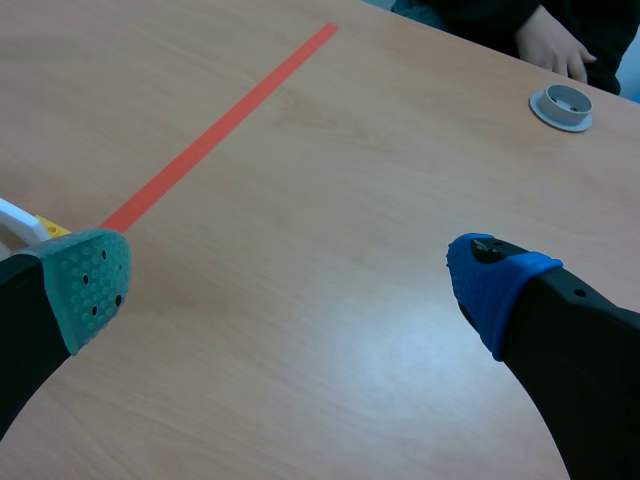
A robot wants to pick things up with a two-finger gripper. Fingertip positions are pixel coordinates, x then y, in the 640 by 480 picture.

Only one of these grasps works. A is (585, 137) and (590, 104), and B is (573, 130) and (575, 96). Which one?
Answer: B

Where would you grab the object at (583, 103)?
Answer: [[529, 91], [591, 124]]

